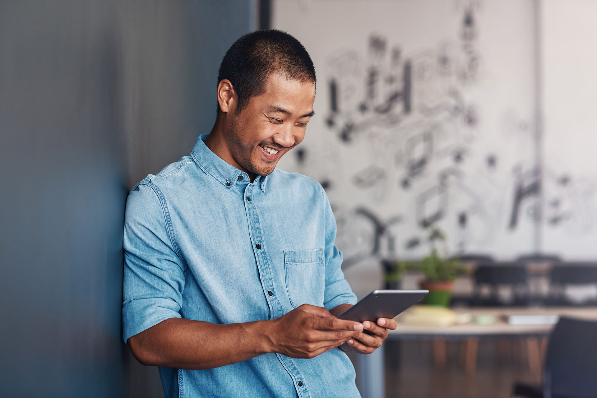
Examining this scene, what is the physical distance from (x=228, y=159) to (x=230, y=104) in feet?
0.46

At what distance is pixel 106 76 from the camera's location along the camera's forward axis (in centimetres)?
91

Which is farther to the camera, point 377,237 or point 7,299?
point 377,237

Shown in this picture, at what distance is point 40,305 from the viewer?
62 cm

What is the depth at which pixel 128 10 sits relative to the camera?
1.07 metres

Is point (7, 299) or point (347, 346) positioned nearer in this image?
point (7, 299)

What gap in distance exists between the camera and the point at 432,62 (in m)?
6.25

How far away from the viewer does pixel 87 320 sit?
2.71 feet

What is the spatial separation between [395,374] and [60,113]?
439cm

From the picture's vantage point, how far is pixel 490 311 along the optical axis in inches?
127

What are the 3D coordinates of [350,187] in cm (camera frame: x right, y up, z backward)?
(66, 15, -627)

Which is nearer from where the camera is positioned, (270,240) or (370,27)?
(270,240)

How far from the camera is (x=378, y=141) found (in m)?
6.27

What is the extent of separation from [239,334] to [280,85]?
566 mm

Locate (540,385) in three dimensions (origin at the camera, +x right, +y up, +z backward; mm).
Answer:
(1246, -959, -2520)

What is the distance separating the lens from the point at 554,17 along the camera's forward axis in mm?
6148

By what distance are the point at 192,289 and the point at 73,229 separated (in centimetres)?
45

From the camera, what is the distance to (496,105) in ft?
20.3

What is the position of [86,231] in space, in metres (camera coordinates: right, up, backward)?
(-0.35, -0.05, -0.81)

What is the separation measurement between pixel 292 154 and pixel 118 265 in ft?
17.4

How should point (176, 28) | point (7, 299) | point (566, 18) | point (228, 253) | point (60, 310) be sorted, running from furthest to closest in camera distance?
point (566, 18) > point (176, 28) > point (228, 253) > point (60, 310) > point (7, 299)

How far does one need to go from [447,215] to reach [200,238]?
544cm

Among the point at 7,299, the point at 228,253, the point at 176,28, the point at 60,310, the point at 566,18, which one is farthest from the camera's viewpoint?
the point at 566,18
